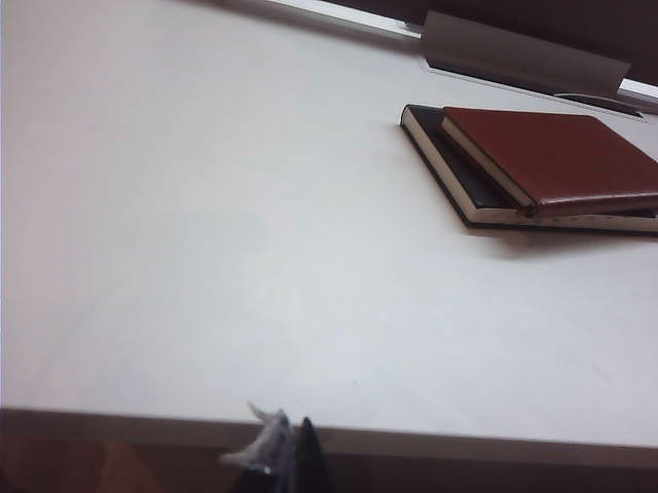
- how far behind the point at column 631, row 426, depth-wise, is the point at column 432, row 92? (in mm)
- 335 mm
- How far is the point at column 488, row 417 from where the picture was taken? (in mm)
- 251 mm
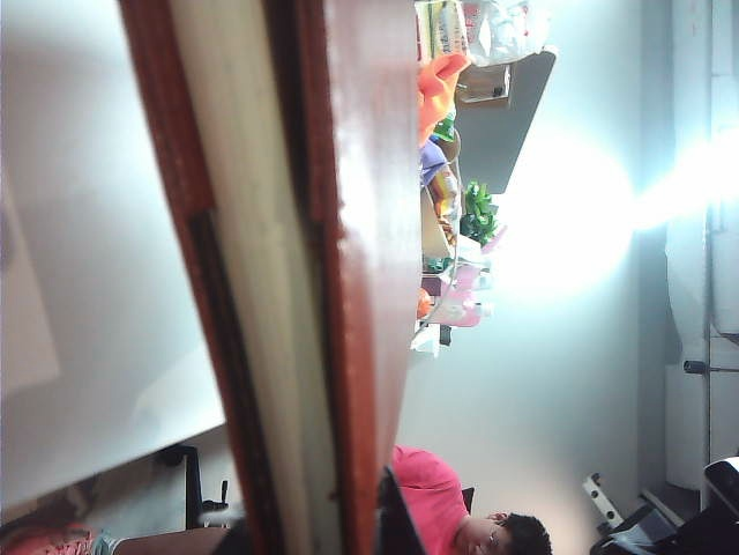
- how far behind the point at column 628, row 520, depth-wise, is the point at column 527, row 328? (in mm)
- 3906 mm
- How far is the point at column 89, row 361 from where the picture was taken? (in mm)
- 188 mm
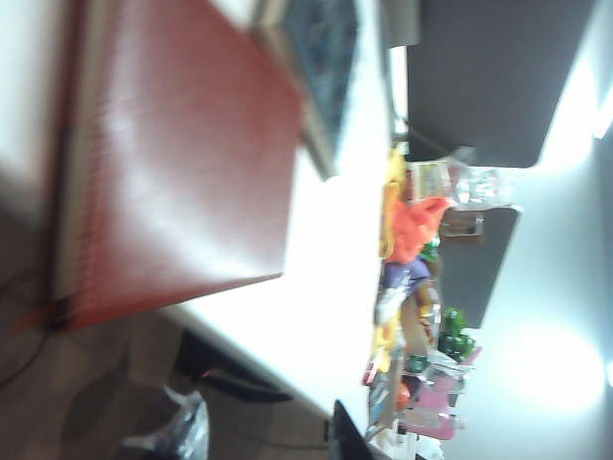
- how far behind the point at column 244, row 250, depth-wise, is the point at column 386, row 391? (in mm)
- 811 mm
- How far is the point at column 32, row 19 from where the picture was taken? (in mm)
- 154 mm
